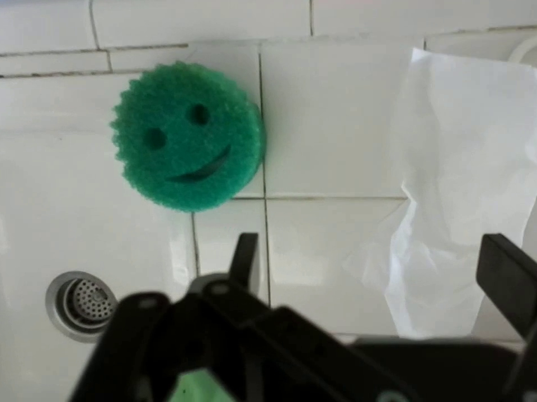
**Question:** Do you know how wide the green scrubber near [188, 137] is? Answer in millimeters. No need to be exact. Reply in plain English.
**Answer:** 97 millimetres, roughly.

